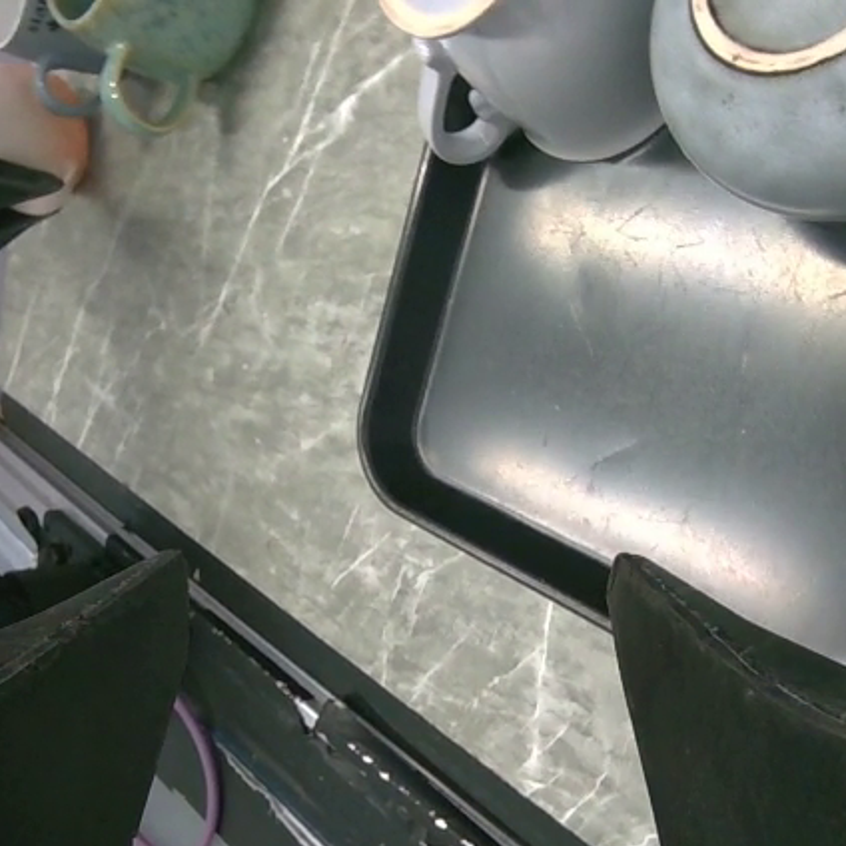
[request] If the gripper moved sideways into the grey-green mug at 174,40, which side of the gripper, left or right, would lead into the contact, as the camera sees it?
[reply] left
[request] In a sideways sweep starting at the far right edge of the camera view, does the gripper line up with the grey-green mug at 174,40 before or after its current spot?
[reply] after
[request] Which side should I shove the tray at 625,360 from, left or right, so it slides out of the frame across the closer side edge?
[reply] left
